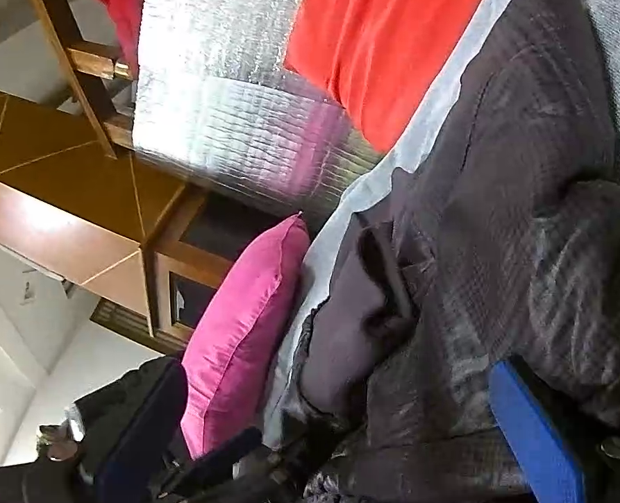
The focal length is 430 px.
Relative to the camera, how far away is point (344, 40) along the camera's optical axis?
1.990 ft

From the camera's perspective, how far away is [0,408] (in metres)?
3.003

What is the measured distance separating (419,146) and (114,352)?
4.511m

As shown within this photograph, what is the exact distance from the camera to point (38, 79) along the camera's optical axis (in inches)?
94.98

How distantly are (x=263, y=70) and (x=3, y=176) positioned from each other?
84.1 cm

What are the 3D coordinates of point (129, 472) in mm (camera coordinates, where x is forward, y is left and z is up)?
(78, 40, -48)

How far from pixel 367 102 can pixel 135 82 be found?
61.3 centimetres

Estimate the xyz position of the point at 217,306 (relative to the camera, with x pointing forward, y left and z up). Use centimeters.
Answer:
(63.6, 14.0, -8.3)

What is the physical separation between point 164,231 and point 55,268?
1.773 feet

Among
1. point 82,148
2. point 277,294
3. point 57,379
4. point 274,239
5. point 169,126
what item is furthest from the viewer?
point 57,379

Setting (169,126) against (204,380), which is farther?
(169,126)

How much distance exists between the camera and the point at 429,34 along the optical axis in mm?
470

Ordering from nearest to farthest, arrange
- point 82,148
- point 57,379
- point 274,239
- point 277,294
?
point 277,294
point 274,239
point 82,148
point 57,379

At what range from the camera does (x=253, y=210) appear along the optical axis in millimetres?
1119

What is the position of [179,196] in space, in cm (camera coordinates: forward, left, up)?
(108.6, 34.5, 14.2)

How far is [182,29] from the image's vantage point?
2.502ft

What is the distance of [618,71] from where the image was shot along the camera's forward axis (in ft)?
0.406

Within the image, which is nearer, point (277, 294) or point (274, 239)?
point (277, 294)

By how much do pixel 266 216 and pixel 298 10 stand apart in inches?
22.38

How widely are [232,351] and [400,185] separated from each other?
33.1 centimetres

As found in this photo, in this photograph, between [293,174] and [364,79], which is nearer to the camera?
[364,79]

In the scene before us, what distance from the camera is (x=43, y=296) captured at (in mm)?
3423

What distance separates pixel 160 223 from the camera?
3.337ft
